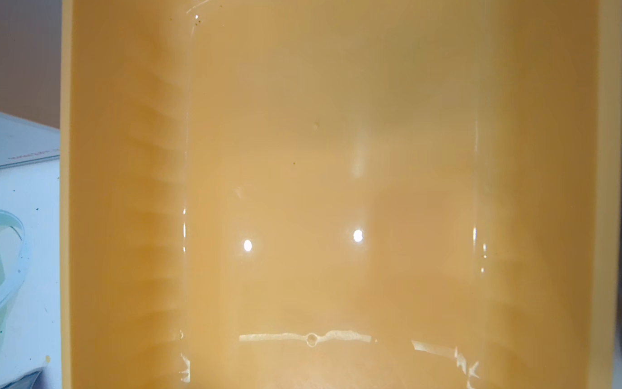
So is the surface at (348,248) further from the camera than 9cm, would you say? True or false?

true

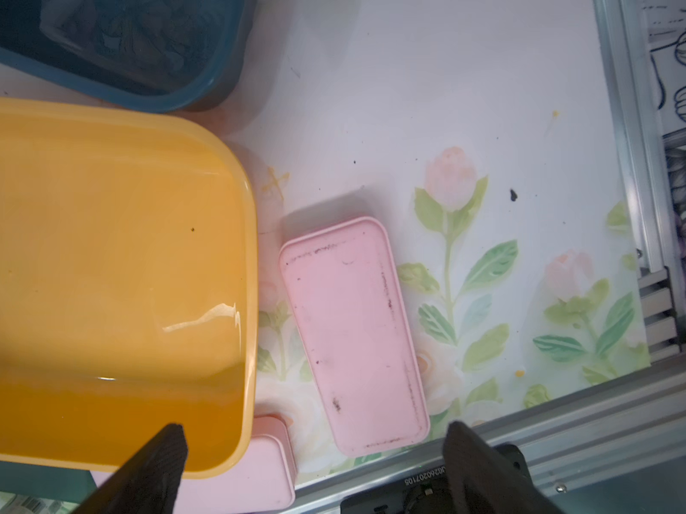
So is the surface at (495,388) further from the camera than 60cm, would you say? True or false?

false

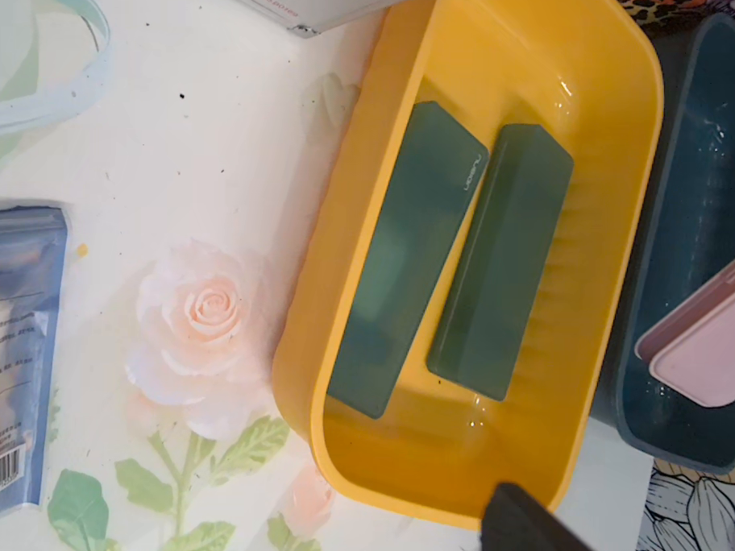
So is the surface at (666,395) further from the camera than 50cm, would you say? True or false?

true

